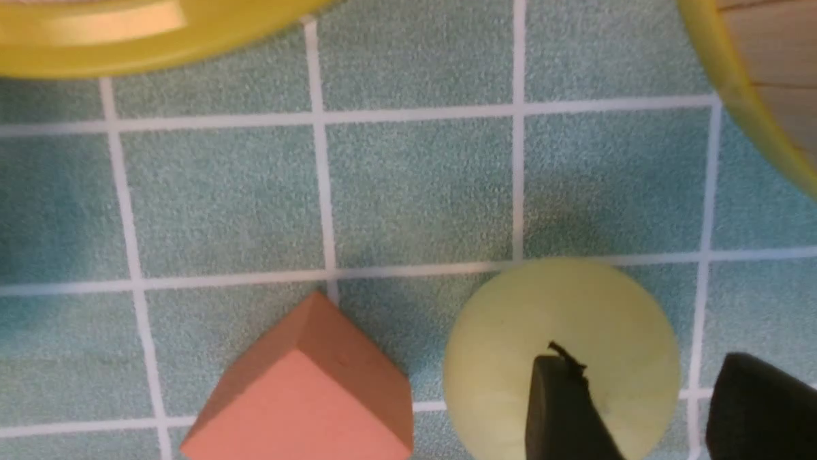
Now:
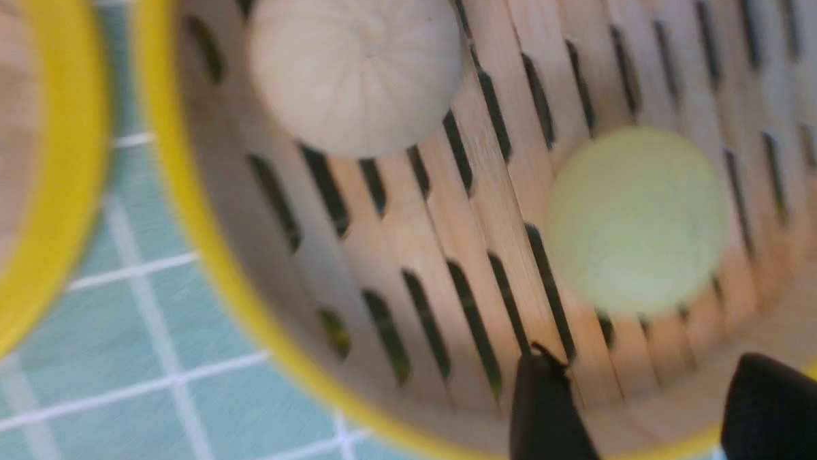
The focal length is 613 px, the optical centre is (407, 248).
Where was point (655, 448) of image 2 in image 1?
out of view
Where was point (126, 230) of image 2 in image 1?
out of view
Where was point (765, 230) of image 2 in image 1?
out of view
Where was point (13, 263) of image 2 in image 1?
out of view
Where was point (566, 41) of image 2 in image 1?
out of view
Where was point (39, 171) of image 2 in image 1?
out of view
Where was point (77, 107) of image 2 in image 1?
out of view
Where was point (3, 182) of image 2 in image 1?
out of view
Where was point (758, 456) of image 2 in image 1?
on the gripper
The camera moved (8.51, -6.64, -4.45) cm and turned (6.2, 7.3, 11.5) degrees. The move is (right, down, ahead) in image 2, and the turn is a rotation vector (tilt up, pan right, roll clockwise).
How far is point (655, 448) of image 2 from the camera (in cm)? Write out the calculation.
In image 1: out of view, so can't triangulate
Estimated depth ≈ 18.4 cm
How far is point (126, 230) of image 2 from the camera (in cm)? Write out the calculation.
In image 1: out of view, so can't triangulate
Estimated depth ≈ 19.0 cm
